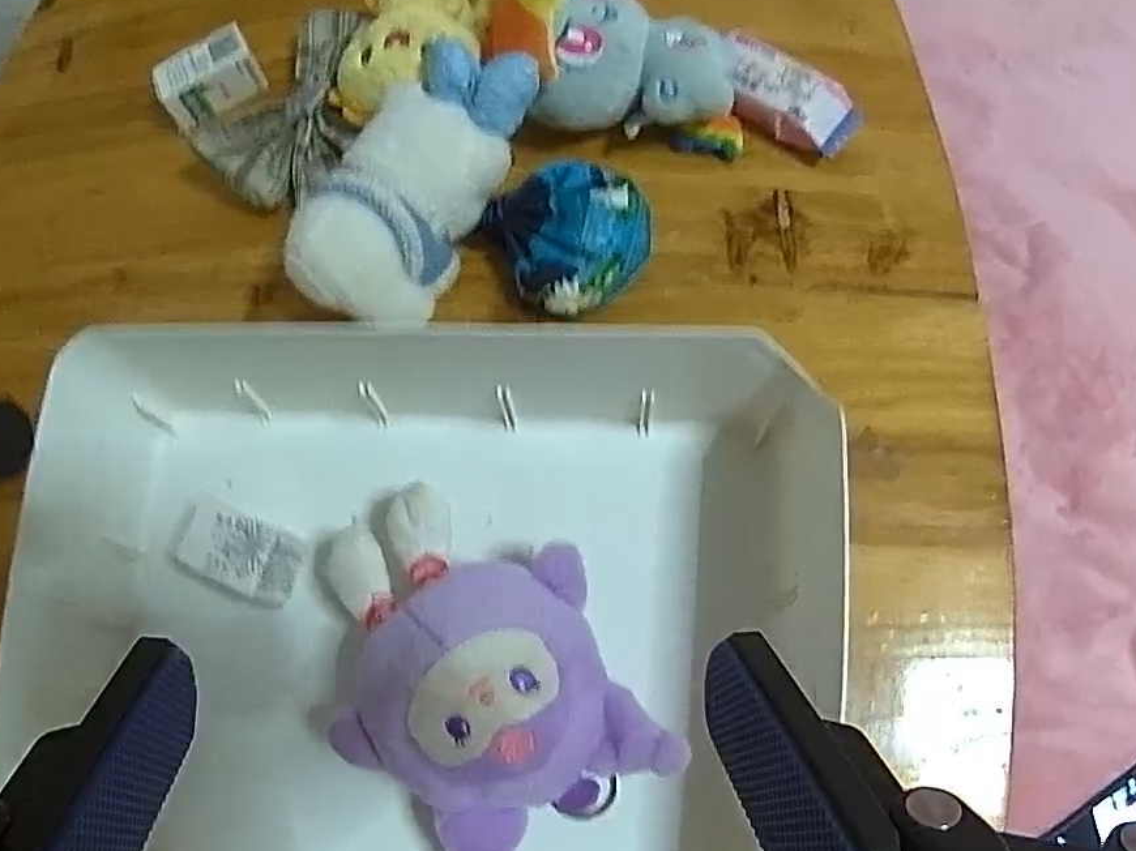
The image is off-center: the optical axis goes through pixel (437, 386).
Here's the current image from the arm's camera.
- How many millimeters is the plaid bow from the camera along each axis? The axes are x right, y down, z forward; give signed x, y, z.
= (-93, -141, 402)
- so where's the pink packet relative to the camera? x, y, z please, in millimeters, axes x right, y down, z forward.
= (177, -161, 364)
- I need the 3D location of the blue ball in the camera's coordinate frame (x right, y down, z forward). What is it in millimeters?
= (56, -78, 351)
